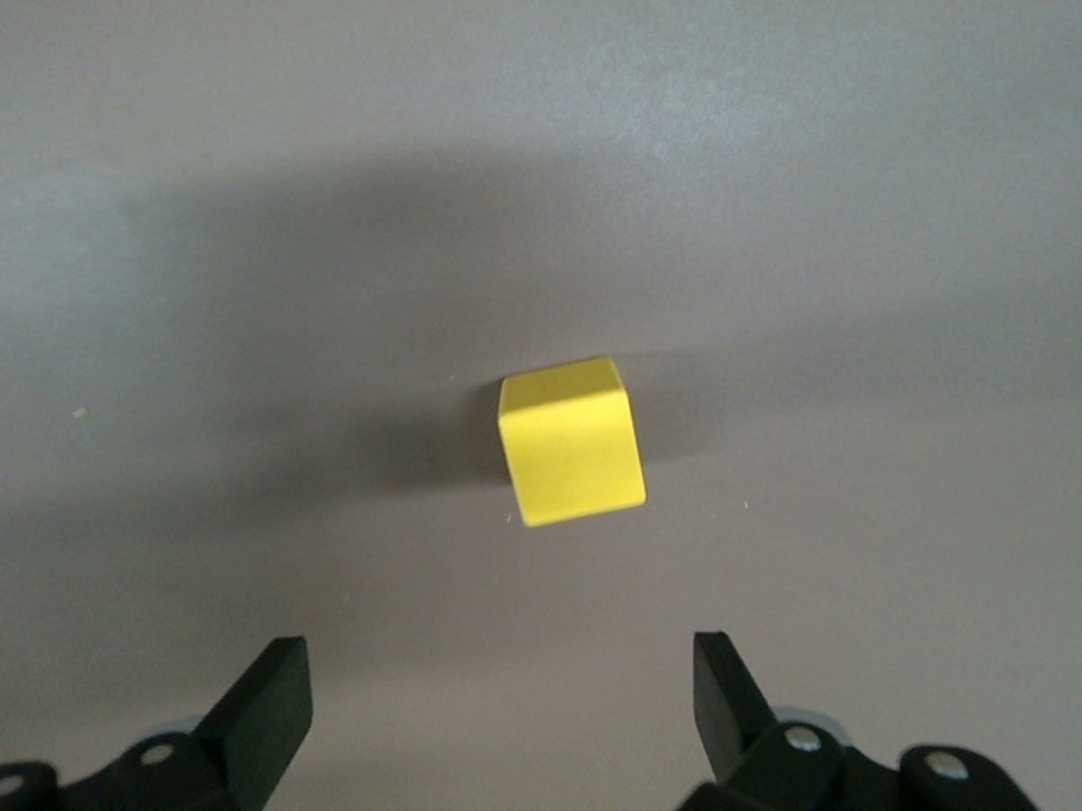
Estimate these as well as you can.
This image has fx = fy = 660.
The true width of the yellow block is 2.0 inches.
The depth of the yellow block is 9.8 inches.
